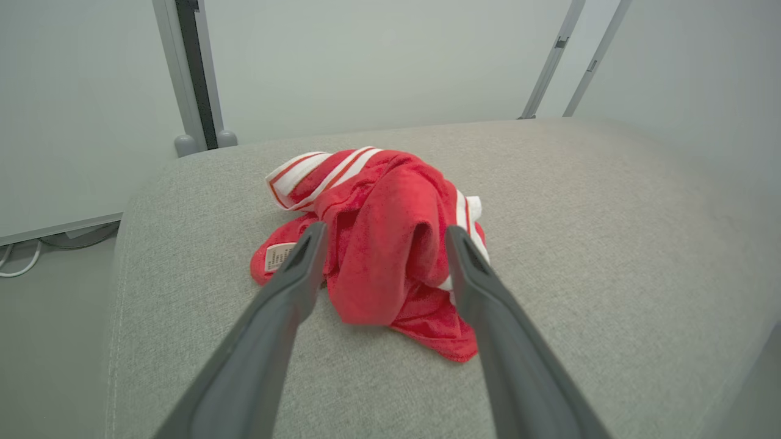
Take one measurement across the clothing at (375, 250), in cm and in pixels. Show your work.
True size ≈ 11.1 cm
Edge pixels: (350, 324), (410, 154)
Apparent size = √((410 − 350)² + (324 − 154)²) = 180 px
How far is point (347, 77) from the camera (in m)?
0.702
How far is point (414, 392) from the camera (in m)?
0.186
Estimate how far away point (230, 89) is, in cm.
59.7
